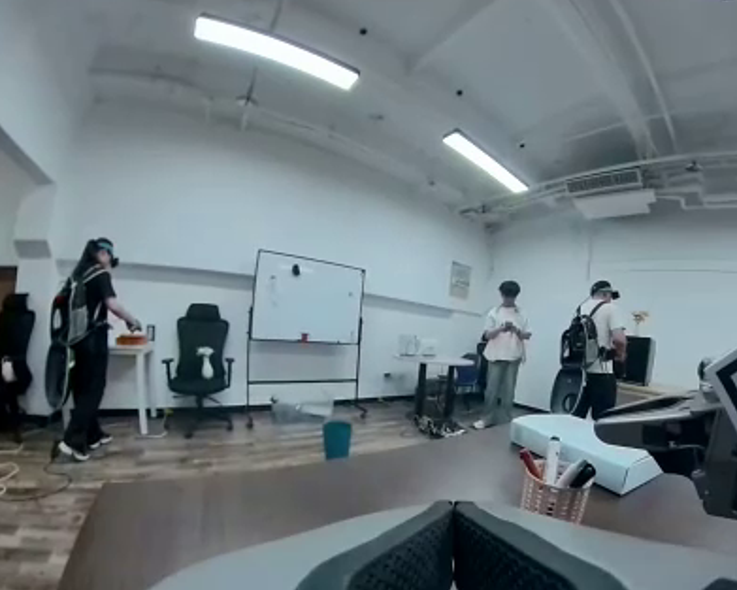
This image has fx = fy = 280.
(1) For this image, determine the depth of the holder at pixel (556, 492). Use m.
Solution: 0.22
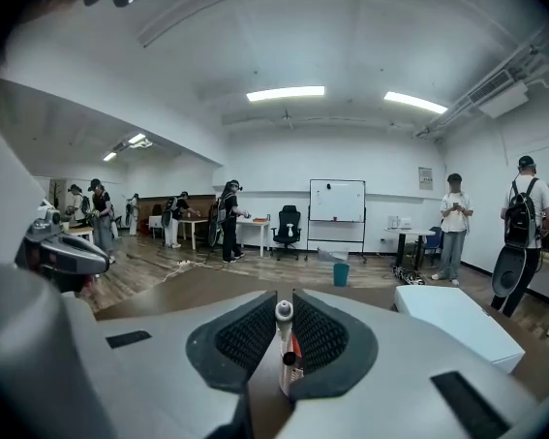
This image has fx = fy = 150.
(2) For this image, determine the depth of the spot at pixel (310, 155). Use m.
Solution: 3.12
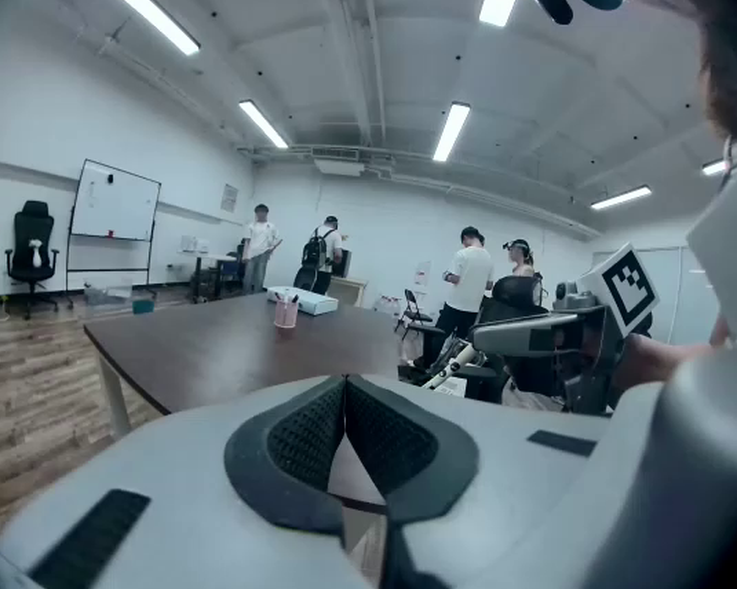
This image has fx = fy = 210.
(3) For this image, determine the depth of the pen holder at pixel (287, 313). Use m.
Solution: 0.73
